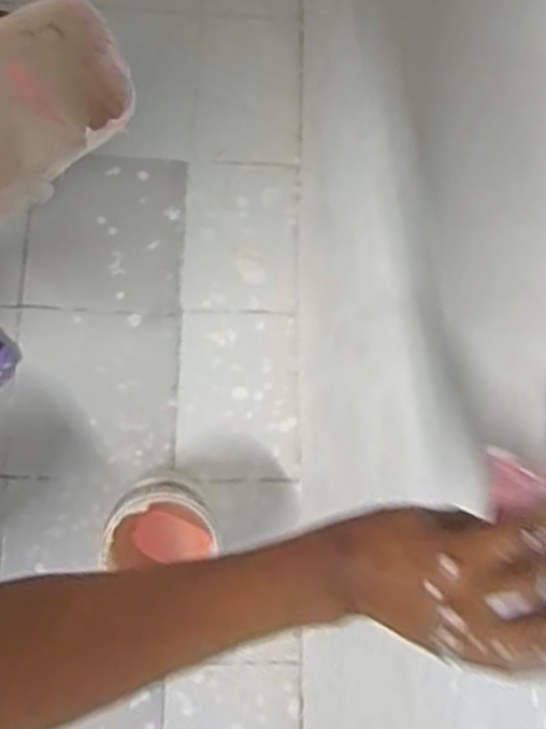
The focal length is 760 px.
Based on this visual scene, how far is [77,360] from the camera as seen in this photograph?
1381mm

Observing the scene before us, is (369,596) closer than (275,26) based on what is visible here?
Yes

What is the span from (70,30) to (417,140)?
0.410 meters

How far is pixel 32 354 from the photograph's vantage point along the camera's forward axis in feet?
4.513

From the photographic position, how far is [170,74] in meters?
1.390

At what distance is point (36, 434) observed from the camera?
54.29 inches

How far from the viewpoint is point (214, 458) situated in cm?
139.2

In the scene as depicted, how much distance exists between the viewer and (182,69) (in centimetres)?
139.1

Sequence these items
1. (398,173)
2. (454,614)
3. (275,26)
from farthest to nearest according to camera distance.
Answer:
(275,26) → (398,173) → (454,614)

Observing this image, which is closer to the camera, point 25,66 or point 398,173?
point 25,66

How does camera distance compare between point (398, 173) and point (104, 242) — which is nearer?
point (398, 173)

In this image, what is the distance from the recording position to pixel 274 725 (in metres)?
1.510

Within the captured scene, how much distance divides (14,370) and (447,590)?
3.516 ft

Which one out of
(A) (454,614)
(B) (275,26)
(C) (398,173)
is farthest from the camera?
(B) (275,26)

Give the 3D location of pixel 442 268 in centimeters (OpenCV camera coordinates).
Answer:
(15.7, -9.6, 72.7)

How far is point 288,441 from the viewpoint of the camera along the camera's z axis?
56.56 inches

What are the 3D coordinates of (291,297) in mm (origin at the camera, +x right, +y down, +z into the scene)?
(32, -136, 1438)

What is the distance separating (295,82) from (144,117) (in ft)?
0.975

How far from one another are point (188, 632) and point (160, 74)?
3.839 feet

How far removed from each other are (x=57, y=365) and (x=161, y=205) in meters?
0.338

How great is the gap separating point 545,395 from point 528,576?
13.4 centimetres

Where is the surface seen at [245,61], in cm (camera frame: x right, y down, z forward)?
(-5.2, -58.5, 138.5)

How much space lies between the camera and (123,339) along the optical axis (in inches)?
54.71
